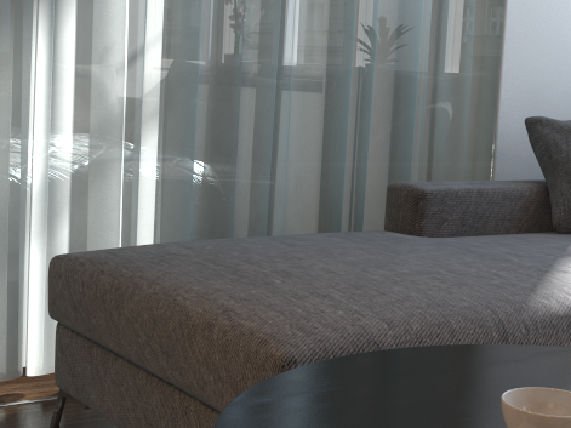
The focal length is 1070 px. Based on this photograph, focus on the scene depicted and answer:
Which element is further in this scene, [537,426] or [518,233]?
[518,233]

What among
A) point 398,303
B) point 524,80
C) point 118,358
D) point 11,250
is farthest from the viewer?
point 524,80

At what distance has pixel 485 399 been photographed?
1.22 meters

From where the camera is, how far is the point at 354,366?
1.33 meters

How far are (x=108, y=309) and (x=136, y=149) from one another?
68 centimetres

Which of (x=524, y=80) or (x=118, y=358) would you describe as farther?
(x=524, y=80)

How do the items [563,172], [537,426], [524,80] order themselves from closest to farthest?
[537,426] < [563,172] < [524,80]

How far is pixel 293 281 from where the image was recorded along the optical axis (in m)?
2.05

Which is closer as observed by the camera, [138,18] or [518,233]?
[138,18]

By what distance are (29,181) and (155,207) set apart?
13.5 inches

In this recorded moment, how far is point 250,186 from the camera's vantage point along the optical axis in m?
2.92

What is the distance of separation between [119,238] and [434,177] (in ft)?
3.46

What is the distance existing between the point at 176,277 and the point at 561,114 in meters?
1.90

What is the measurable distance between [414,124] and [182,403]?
152cm

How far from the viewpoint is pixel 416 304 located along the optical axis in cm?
191

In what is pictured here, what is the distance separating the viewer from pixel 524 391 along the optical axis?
1025 mm

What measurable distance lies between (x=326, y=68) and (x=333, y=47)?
6 centimetres

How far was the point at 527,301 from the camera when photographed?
79.5 inches

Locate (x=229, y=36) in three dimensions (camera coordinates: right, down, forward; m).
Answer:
(-0.15, -0.47, 2.82)

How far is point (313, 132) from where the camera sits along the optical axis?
3.01 m

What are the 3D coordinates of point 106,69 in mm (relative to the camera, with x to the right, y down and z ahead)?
(-438, -353, 2646)

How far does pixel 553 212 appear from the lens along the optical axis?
2928 millimetres

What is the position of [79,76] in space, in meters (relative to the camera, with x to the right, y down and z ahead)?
(-0.50, -0.33, 2.61)
